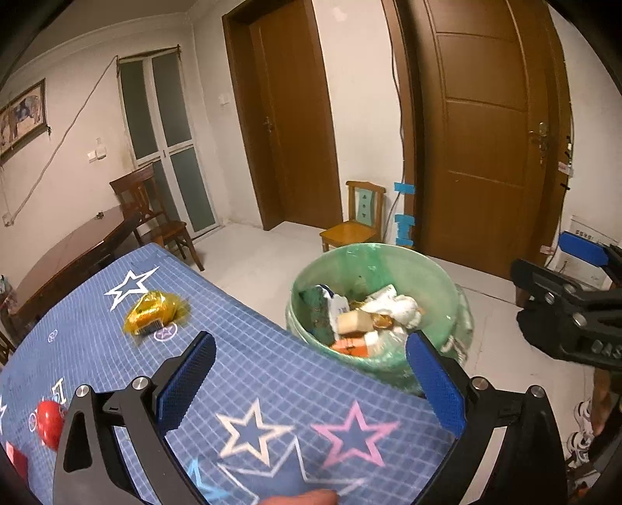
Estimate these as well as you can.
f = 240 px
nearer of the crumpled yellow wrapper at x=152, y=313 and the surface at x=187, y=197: The crumpled yellow wrapper at x=152, y=313
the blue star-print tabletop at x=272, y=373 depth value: 225 millimetres
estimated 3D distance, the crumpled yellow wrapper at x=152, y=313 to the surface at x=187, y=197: 2234 millimetres
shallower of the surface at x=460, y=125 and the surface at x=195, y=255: The surface at x=460, y=125
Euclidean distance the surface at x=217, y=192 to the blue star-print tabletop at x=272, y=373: 2446 millimetres
